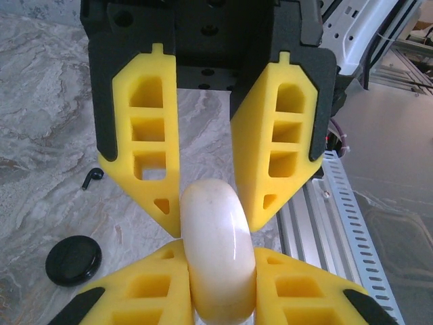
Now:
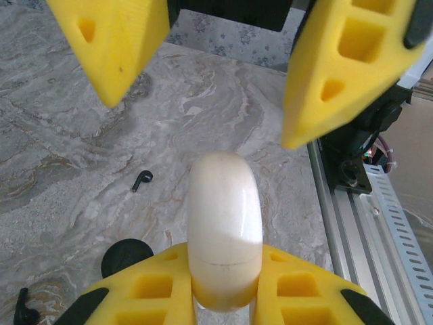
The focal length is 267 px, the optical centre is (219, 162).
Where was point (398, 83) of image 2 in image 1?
[339, 72]
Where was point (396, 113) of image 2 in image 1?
[342, 99]
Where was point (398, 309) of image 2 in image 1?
hidden
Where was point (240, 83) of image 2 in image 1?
hidden
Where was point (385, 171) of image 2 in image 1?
[339, 156]
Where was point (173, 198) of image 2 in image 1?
[124, 193]
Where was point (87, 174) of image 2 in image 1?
[36, 175]
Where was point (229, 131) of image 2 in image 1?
[185, 124]
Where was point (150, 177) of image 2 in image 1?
[101, 174]
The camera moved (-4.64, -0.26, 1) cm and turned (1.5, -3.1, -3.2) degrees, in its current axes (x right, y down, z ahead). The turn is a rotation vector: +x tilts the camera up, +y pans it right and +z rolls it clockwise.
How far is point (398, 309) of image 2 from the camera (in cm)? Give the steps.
Match in image 1: hidden, so can't triangulate
Depth by eye ≈ 29.6 cm
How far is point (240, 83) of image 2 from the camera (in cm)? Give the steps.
Match in image 1: hidden, so can't triangulate
Depth by eye ≈ 54.9 cm
